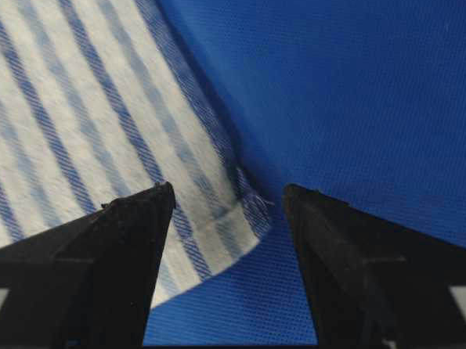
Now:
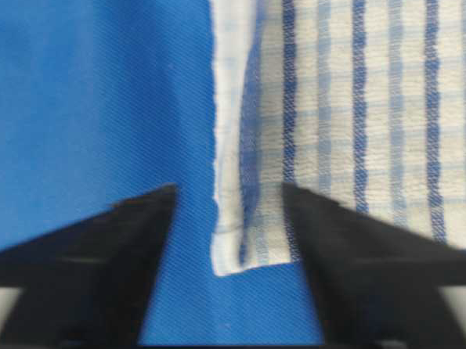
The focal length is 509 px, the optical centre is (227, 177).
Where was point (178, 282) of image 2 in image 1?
out of view
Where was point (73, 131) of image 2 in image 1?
out of view
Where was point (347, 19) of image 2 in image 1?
out of view
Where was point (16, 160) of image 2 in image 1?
out of view
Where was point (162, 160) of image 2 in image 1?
out of view
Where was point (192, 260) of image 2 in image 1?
out of view
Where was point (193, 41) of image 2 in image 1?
out of view
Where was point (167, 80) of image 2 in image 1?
out of view
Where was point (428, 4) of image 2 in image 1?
out of view
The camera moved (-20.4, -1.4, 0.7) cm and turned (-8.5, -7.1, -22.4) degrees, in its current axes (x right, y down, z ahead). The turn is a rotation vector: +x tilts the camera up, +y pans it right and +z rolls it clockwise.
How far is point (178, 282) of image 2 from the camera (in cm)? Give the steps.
Match in image 1: out of view, so can't triangulate
Depth ~ 21.3 cm
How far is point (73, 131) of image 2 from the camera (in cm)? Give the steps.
Match in image 1: out of view, so can't triangulate
Depth ~ 21.5 cm
